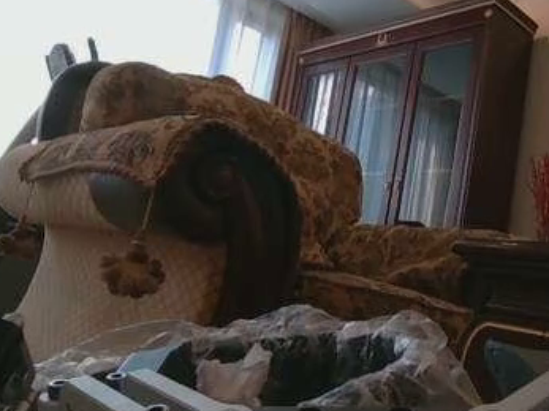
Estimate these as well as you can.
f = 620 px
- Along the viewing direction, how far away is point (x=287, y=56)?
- It's about 435.0 cm away.
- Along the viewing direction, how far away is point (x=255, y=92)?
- It's about 417.2 cm away.
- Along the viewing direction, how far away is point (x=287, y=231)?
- It's about 113.3 cm away.
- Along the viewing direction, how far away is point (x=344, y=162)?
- It's about 211.4 cm away.
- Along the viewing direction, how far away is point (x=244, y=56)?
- It's about 416.5 cm away.
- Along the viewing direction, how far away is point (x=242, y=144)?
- It's about 105.9 cm away.
